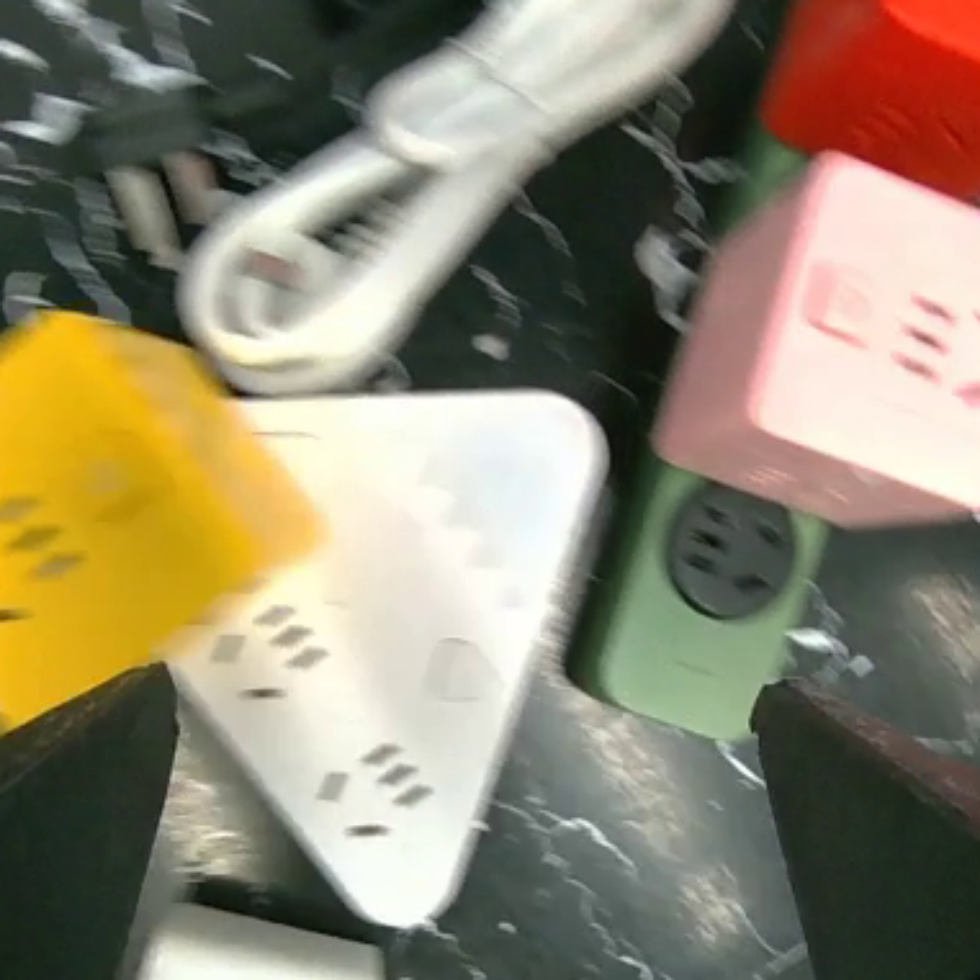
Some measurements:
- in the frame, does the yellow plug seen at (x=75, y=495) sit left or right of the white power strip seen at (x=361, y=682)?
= left
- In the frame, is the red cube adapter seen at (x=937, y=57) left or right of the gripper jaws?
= right
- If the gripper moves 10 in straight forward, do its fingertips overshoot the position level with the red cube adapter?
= yes
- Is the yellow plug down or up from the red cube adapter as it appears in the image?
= down
